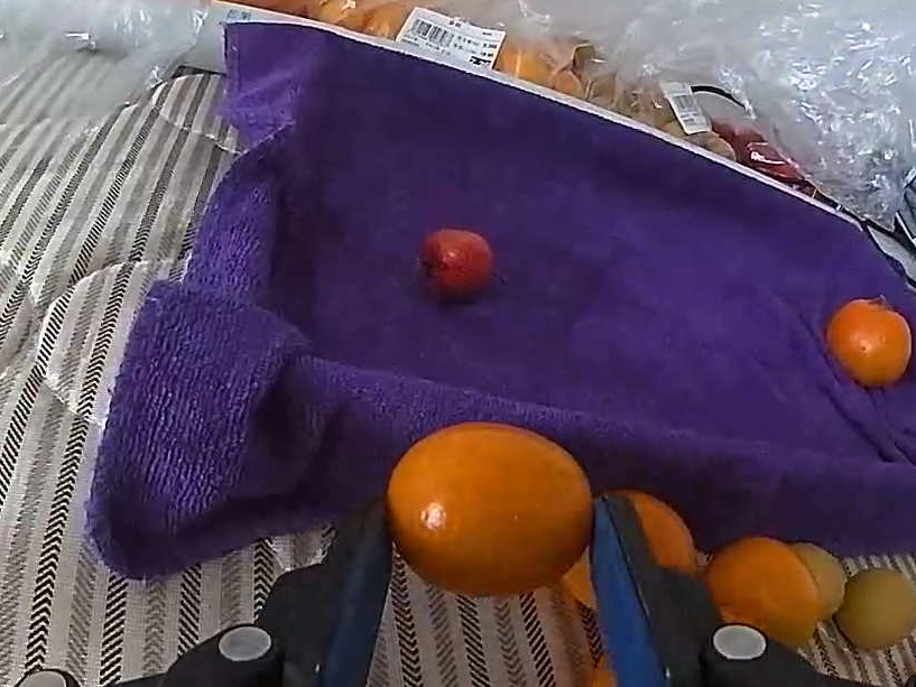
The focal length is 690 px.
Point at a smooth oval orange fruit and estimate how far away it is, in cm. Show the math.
Position in the image: (490, 508)
Edge pixels: (387, 509), (591, 509)
Size in the image = 591 − 387 = 204 px
Real size ≈ 3.4 cm
Depth = focal length × real size ÷ size in the image = 690 × 3.4 ÷ 204 = 11.5 cm
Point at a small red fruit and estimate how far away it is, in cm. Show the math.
Position in the image: (459, 260)
Edge pixels: (456, 229), (456, 302)
Size in the image = 302 − 229 = 73 px
Real size ≈ 2.3 cm
Depth = focal length × real size ÷ size in the image = 690 × 2.3 ÷ 73 = 21.7 cm
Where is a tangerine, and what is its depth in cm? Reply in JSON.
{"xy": [870, 335], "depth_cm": 27.8}
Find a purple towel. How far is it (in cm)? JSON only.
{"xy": [665, 295], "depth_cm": 27.8}
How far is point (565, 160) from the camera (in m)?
0.317
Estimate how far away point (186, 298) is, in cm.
12.3
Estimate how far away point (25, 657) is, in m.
0.101
